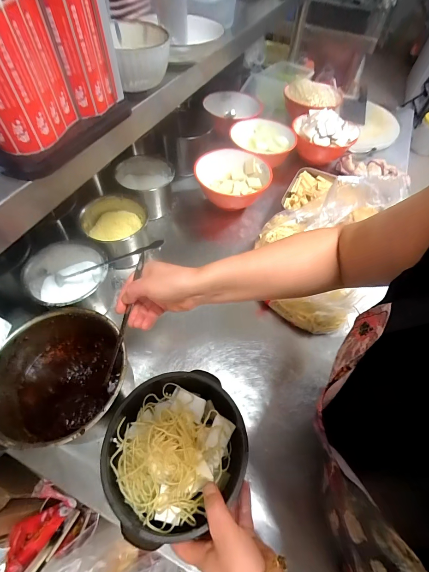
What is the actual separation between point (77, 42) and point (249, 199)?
0.421 metres

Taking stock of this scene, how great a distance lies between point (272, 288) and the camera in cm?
36.4

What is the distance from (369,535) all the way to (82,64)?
466 millimetres

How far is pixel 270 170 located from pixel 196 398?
20.90 inches

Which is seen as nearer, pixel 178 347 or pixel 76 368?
pixel 76 368

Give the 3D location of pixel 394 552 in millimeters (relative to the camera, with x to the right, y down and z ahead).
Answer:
(102, 150, 155)

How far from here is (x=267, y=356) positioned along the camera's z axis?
497 millimetres

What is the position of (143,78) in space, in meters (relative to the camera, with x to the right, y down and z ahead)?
(-0.095, -0.280, 0.369)

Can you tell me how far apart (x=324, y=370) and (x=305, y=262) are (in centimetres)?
23.2

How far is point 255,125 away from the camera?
0.791 m

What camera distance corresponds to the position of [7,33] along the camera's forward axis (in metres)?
0.218

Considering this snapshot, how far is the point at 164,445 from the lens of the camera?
337mm

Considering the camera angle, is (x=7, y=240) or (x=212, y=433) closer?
(x=212, y=433)

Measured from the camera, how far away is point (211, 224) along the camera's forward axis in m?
0.696

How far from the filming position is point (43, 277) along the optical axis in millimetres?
504

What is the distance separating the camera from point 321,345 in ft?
1.679

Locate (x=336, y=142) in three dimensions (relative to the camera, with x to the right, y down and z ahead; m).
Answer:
(0.331, -0.390, 0.744)

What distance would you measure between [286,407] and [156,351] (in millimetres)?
241

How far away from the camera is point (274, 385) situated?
469 mm

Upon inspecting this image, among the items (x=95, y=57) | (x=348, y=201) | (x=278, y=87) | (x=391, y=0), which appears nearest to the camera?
(x=95, y=57)

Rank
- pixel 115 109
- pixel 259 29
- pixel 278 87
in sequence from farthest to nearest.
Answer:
1. pixel 278 87
2. pixel 259 29
3. pixel 115 109

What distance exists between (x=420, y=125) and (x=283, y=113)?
2.121m

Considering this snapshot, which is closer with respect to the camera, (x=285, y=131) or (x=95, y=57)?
(x=95, y=57)
